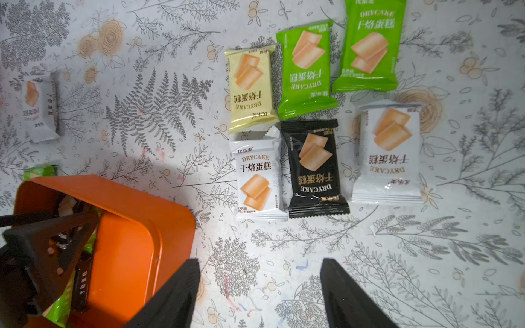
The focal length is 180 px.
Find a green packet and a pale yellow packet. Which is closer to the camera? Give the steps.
Green packet: pixel (374, 17), depth ~ 15.9 cm
Pale yellow packet: pixel (248, 62), depth ~ 18.4 cm
Comparison: 15.9 < 18.4
Closer to the camera: green packet
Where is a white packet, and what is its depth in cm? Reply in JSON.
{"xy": [387, 182], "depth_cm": 15.9}
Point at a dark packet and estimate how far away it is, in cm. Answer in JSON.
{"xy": [318, 198], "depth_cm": 16.9}
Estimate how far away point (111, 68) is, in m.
0.243
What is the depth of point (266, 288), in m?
0.196
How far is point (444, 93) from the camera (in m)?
0.161
